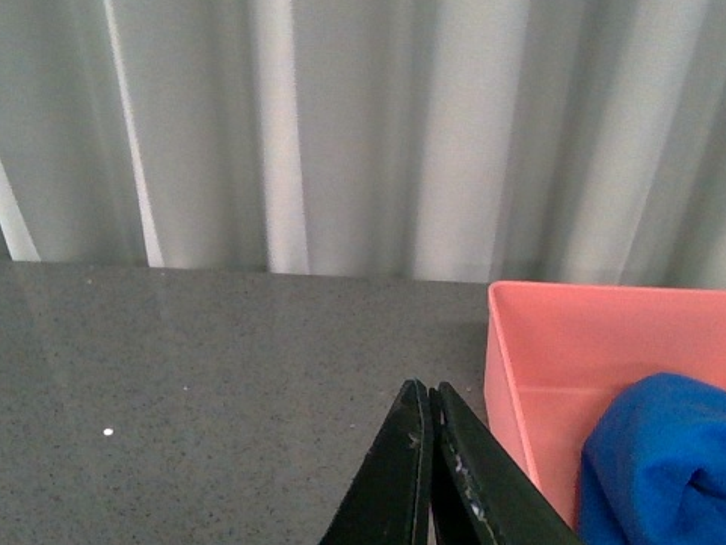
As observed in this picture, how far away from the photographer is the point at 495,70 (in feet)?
1.756

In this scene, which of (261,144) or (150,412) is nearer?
(150,412)

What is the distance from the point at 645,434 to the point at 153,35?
0.512 metres

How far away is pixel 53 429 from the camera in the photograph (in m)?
0.473

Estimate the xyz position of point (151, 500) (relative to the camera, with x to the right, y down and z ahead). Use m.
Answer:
(-0.148, 0.159, 0.420)

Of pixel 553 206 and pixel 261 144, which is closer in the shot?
pixel 261 144

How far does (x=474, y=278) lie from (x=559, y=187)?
0.134 meters

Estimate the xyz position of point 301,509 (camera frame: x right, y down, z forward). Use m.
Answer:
(-0.043, 0.163, 0.416)

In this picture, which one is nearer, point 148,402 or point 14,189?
point 148,402

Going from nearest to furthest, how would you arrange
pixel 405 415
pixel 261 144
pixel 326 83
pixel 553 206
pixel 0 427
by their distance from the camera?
pixel 405 415 → pixel 0 427 → pixel 326 83 → pixel 261 144 → pixel 553 206

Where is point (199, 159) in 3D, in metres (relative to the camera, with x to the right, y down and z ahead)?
(-0.171, -0.119, 0.628)

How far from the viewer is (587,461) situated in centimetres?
43.1

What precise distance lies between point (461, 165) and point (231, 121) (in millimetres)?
242

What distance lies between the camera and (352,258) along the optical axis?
0.677 m

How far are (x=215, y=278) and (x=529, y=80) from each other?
0.380 metres

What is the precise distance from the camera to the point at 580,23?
548mm

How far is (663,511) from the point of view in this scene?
1.117ft

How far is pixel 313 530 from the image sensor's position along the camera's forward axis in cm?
40.2

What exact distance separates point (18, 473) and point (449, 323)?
0.383 meters

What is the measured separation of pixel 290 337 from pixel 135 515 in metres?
0.212

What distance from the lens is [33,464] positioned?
444 millimetres

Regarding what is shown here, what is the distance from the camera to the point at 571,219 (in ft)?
2.115

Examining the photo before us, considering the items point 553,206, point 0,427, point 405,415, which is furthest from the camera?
point 553,206
